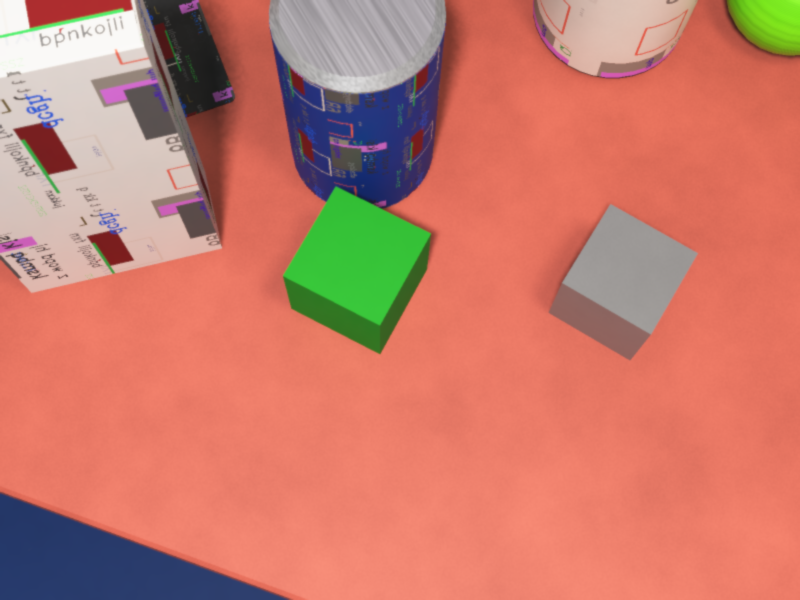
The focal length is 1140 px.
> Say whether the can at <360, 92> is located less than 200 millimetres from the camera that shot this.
Nope.
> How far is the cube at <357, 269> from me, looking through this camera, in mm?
470
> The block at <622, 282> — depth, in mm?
474
